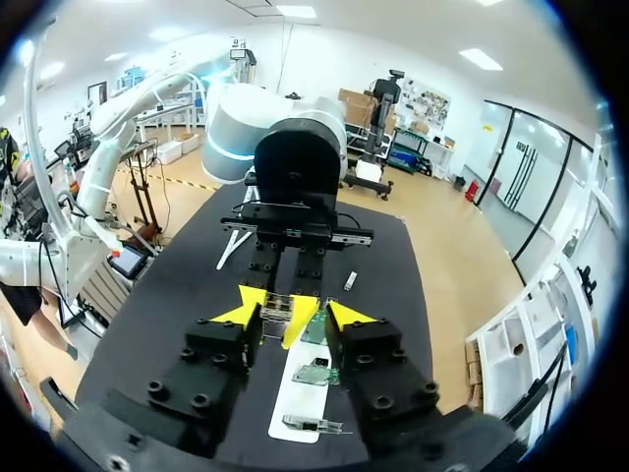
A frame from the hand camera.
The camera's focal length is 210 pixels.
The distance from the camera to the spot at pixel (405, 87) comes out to 3.01 meters.
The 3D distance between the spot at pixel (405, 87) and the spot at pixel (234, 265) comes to 4.46 meters.
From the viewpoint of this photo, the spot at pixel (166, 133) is 3.52 meters away.
